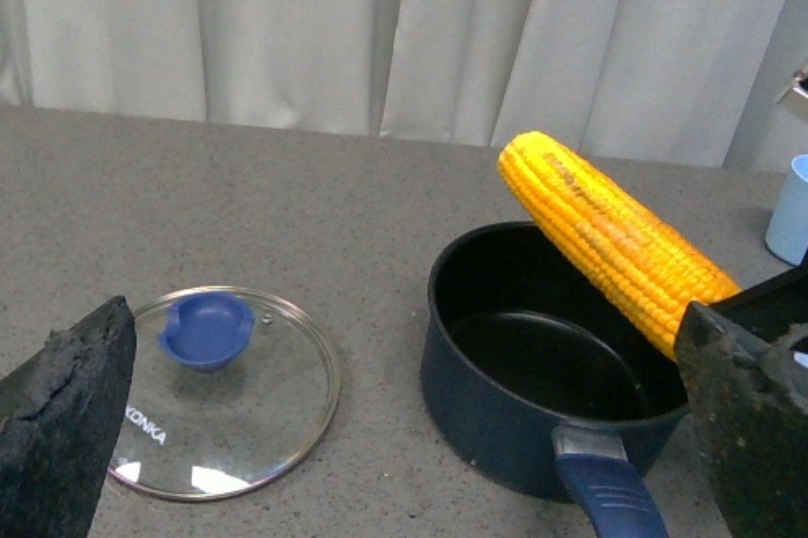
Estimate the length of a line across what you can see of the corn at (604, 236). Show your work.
Real span ≈ 4.5 cm
Opposite edges: (577, 265), (638, 202)
Apparent span = √((638 − 577)² + (265 − 202)²) = 88 px
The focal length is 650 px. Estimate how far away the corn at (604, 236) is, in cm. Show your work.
Depth = focal length × real span / apparent span = 650 × 4.5 / 88 = 33.2 cm
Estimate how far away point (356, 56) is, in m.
0.680
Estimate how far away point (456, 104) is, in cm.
71.3
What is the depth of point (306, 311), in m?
0.496
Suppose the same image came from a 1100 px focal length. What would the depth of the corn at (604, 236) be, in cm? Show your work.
Depth = focal length × real span / apparent span = 1100 × 4.5 / 88 = 56.2 cm
